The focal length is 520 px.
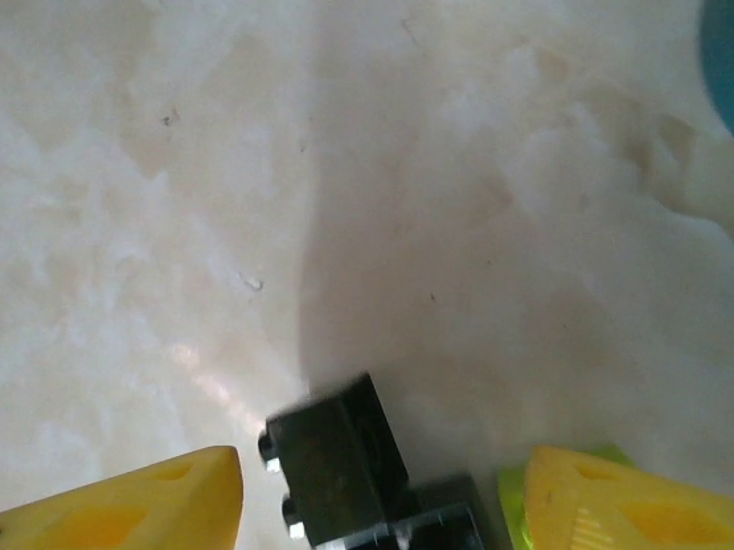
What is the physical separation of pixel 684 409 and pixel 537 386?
0.120ft

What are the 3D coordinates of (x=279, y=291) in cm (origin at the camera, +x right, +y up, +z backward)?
(-2.5, -0.5, -15.1)

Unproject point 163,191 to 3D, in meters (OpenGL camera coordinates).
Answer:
(-0.062, 0.026, -0.160)

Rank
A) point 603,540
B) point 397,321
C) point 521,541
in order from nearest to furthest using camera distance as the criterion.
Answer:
point 603,540
point 521,541
point 397,321

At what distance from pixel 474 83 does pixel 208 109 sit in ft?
0.26

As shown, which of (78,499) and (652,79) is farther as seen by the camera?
(652,79)

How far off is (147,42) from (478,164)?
4.30 inches

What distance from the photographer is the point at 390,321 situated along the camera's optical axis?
0.14 metres

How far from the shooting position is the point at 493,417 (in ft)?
0.45

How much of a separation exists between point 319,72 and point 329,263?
56mm

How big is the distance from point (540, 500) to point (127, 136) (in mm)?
152

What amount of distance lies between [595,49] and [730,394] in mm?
95

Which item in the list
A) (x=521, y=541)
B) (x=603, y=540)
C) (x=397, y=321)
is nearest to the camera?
(x=603, y=540)

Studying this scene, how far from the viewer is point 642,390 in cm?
13.1

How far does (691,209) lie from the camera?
130 millimetres

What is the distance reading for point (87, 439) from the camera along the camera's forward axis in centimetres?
16.2

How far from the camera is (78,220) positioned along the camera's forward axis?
165mm

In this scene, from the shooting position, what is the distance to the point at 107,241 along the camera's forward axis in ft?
0.53

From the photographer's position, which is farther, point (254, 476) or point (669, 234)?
point (254, 476)

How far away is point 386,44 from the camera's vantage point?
147 millimetres

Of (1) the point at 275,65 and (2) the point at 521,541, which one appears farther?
(1) the point at 275,65

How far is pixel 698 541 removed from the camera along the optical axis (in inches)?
2.58

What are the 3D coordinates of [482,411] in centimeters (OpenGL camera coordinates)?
(3.1, -3.7, -13.9)
